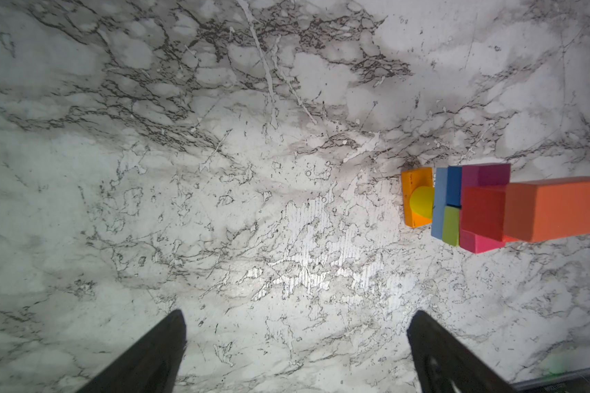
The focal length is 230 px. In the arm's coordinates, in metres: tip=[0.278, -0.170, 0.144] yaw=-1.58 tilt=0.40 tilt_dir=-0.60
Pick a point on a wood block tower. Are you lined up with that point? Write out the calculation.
Wood block tower: pixel (486, 209)
Where the gripper would land: (262, 226)
Offset right in the image ≈ 0.136 m
Offset up in the image ≈ 0.032 m
Image right, in the arm's axes = (cos(yaw), sin(yaw)) = (cos(-1.58), sin(-1.58)) = (-0.009, -1.000)
Image up, in the arm's axes = (-sin(yaw), cos(yaw)) = (1.000, -0.009)
Move = offset right * image right + offset up * image up = 0.136 * (-0.009, -1.000) + 0.032 * (1.000, -0.009) = (0.031, -0.136) m
Target = tip + move = (0.278, -0.170) + (0.031, -0.136) = (0.309, -0.306) m
Length of the move = sqrt(0.031^2 + (-0.136)^2) = 0.139 m
Lined up (within 0.02 m)? 0.139 >= 0.02, so no
